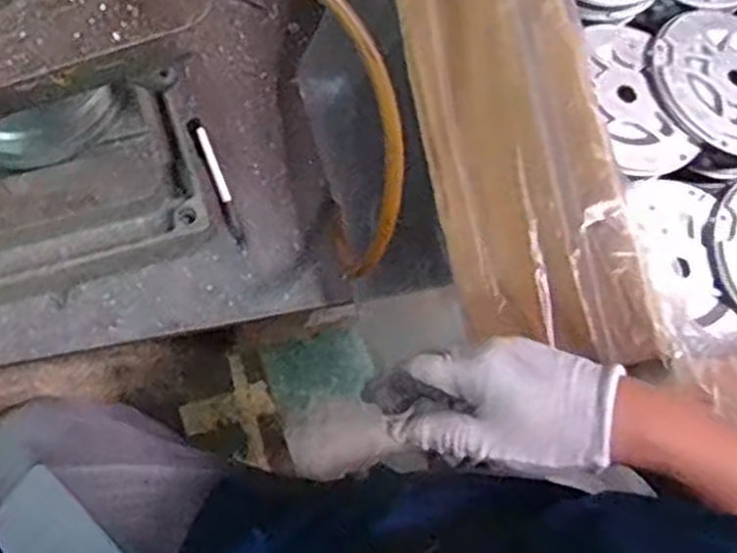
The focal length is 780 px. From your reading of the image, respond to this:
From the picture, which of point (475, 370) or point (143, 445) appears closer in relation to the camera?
point (475, 370)

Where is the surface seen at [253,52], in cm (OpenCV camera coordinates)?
(-11.7, -22.9, 78.0)

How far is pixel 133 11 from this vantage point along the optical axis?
420 millimetres

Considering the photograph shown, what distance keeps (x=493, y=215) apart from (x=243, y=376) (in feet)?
2.39

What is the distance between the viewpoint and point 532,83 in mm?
598

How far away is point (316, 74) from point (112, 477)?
1.375 feet

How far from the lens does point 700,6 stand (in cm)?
70.9

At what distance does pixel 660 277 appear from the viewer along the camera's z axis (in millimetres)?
632

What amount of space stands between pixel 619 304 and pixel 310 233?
0.29m

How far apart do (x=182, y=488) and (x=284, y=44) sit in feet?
1.48

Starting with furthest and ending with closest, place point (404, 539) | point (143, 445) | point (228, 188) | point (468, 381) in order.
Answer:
point (228, 188) → point (143, 445) → point (468, 381) → point (404, 539)

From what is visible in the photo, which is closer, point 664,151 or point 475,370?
point 475,370

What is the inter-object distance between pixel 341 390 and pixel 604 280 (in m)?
0.85

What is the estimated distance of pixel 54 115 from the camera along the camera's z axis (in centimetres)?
61.2

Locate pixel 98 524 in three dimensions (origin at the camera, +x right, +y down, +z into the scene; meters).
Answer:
(-0.203, 0.188, 0.573)

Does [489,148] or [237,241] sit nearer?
[489,148]

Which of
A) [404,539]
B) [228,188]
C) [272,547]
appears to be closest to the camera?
[404,539]

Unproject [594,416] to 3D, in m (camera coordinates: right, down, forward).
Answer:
(0.118, 0.075, 0.461)

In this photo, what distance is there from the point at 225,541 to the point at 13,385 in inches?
19.25

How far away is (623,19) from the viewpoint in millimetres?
684

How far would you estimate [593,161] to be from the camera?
572 mm

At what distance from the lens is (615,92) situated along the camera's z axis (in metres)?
0.67

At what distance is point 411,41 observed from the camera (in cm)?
65.4
